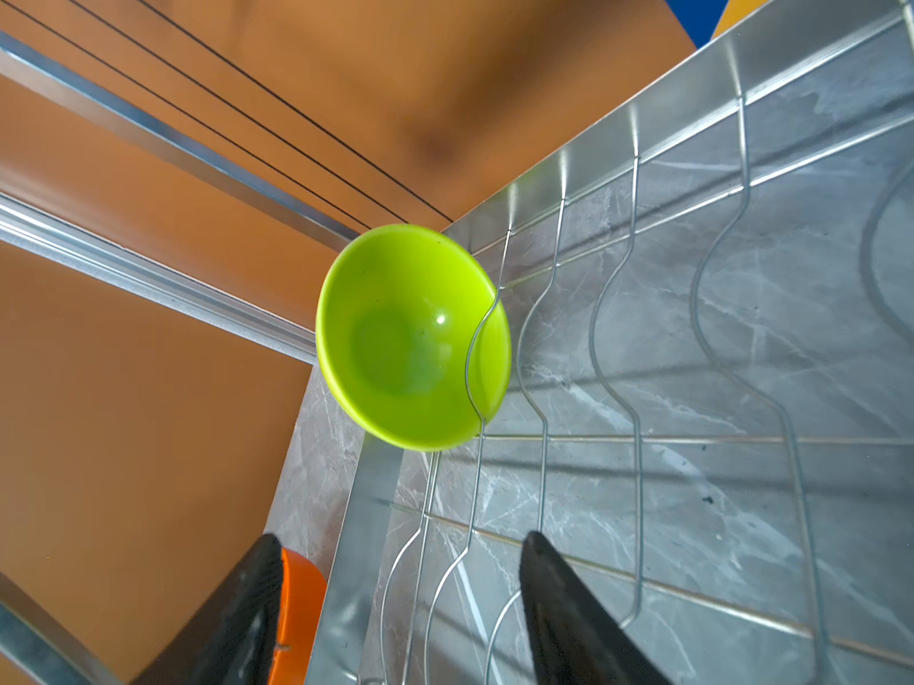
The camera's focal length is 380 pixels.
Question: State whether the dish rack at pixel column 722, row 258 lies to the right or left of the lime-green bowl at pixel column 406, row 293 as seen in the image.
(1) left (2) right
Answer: 2

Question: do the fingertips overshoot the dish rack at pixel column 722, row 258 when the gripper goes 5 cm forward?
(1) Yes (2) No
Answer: 2

